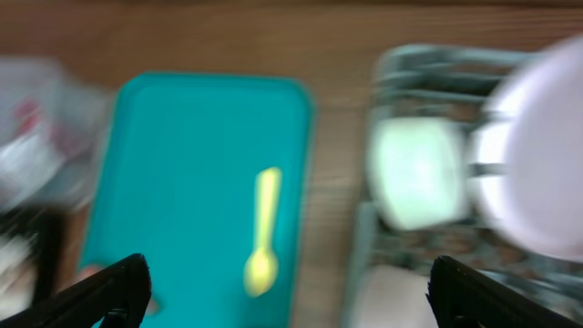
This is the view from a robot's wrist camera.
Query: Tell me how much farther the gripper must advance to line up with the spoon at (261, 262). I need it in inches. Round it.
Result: About 9 inches
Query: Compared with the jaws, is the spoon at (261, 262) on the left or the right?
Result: Left
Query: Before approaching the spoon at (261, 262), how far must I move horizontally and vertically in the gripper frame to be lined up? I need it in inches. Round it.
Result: 1 inch left, 8 inches down
